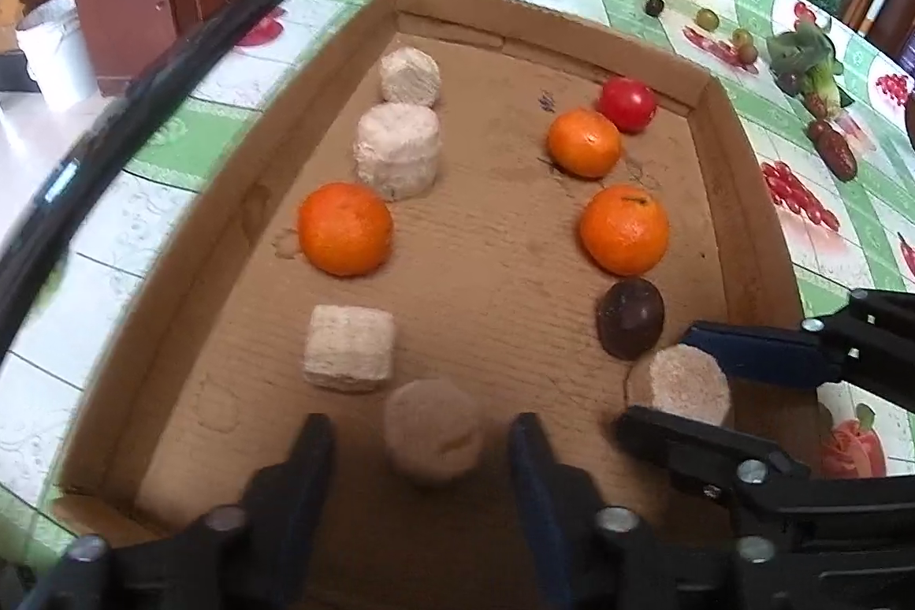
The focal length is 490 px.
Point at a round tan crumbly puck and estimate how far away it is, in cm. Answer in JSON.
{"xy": [433, 424], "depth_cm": 10.9}
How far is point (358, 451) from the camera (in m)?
0.134
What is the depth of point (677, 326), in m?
0.169
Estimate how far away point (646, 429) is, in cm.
12.2
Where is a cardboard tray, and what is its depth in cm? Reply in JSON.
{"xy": [419, 580], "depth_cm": 11.6}
